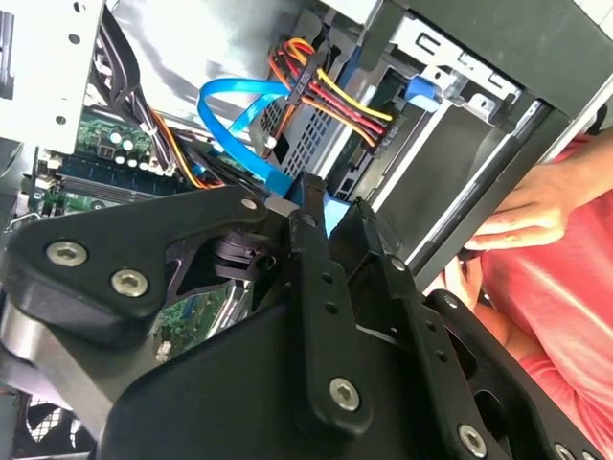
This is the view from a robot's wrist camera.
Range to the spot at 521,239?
43.7 centimeters
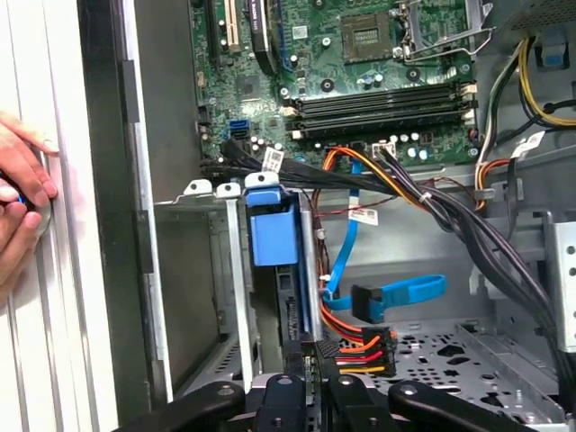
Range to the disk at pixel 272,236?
18.4 centimeters
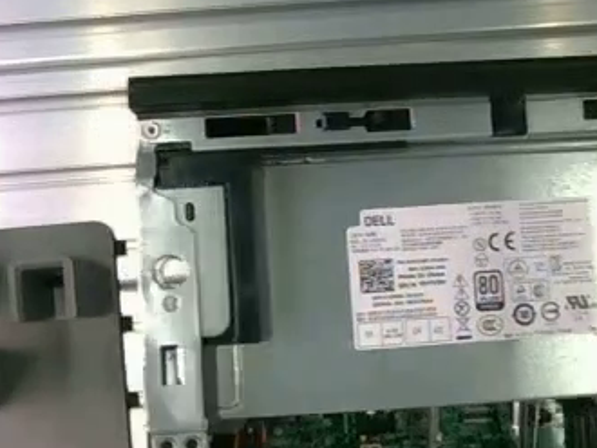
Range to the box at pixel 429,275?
21.9 centimeters
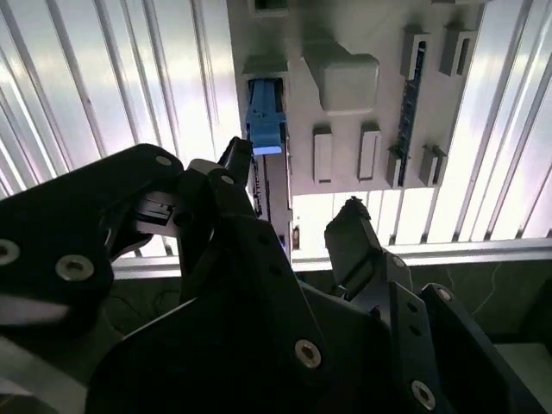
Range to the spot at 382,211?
40.3 centimeters
